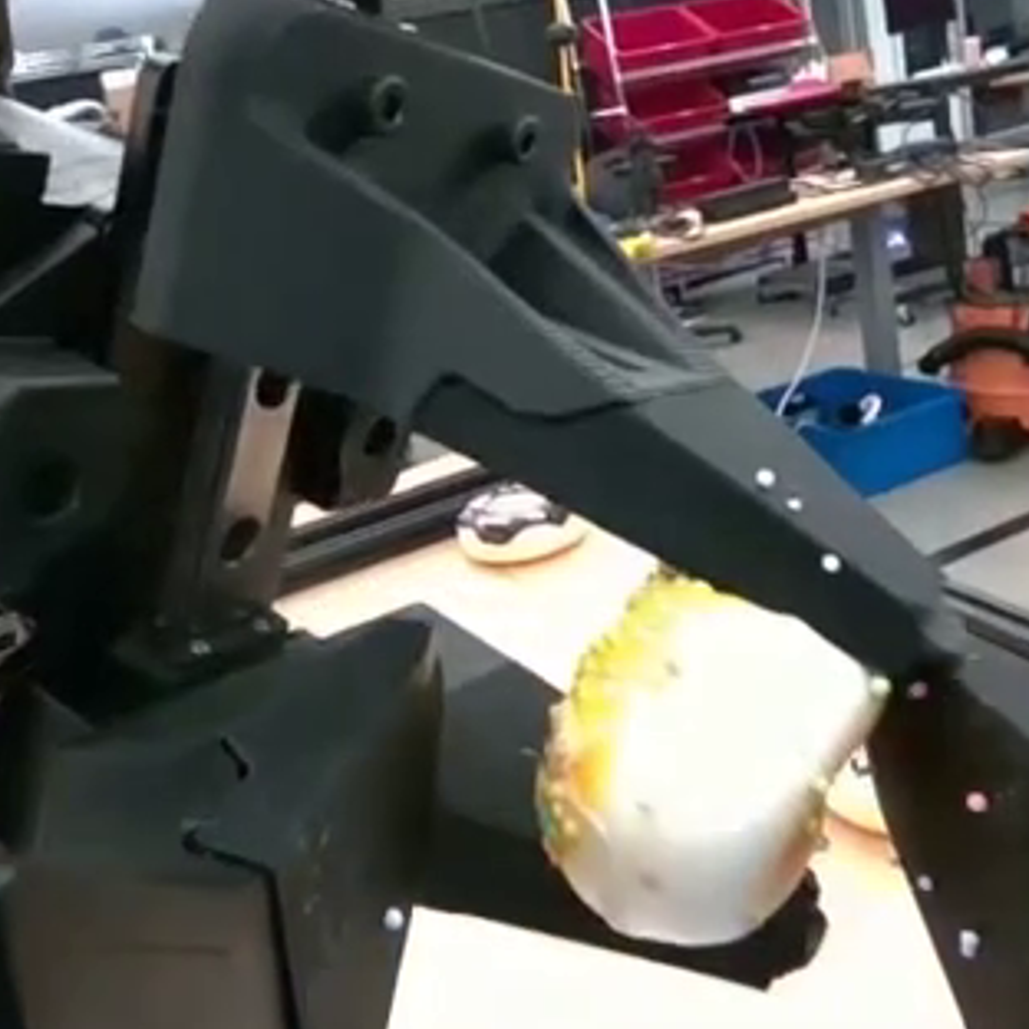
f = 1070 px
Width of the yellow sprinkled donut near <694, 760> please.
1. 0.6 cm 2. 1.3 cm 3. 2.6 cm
3
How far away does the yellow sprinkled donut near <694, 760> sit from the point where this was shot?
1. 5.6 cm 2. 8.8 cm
2
